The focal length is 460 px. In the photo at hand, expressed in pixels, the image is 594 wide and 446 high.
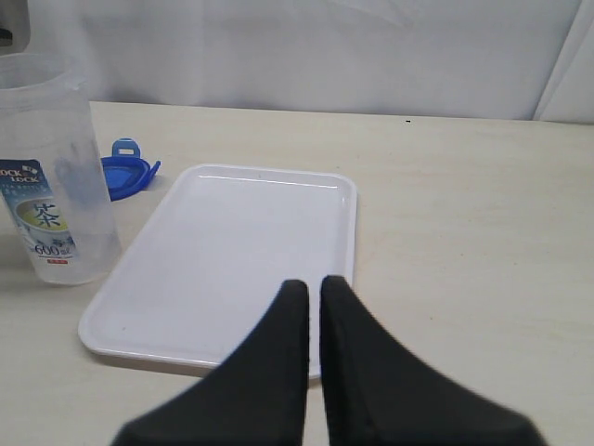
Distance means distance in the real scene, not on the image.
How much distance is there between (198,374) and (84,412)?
0.235 feet

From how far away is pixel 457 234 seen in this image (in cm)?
45.3

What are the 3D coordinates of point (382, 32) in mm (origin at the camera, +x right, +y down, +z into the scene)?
(119, -236, 631)

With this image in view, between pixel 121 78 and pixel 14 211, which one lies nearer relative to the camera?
pixel 14 211

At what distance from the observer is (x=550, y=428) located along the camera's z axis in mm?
288

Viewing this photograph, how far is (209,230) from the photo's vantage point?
17.62 inches

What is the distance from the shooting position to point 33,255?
0.36m

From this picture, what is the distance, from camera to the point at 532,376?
31.9cm

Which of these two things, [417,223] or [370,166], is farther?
[370,166]

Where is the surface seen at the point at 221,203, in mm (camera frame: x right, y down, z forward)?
(-80, -2, 488)

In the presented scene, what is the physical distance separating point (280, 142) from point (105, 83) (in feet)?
1.03

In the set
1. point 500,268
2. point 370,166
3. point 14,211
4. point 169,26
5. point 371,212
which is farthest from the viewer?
point 169,26

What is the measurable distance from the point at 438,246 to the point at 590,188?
9.24 inches

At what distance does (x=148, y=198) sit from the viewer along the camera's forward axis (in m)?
0.50

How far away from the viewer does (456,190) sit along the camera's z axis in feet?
1.72

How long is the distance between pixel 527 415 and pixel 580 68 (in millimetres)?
522

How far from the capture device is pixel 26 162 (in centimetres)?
31.1

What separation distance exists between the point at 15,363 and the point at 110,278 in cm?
8.9

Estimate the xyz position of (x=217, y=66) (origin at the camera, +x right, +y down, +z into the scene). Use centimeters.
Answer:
(-11.7, -20.7, 68.6)

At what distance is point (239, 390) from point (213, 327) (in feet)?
0.96

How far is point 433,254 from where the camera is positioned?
0.43m

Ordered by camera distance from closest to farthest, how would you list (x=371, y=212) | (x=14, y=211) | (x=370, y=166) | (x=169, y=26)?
(x=14, y=211)
(x=371, y=212)
(x=370, y=166)
(x=169, y=26)
